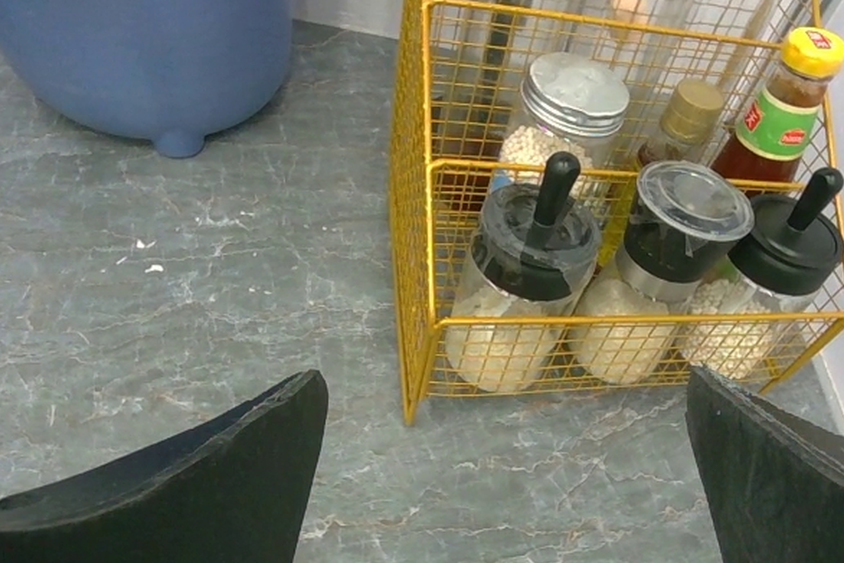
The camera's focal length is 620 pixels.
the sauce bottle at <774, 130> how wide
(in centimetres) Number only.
3.6
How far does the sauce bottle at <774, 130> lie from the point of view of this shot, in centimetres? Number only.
36.0
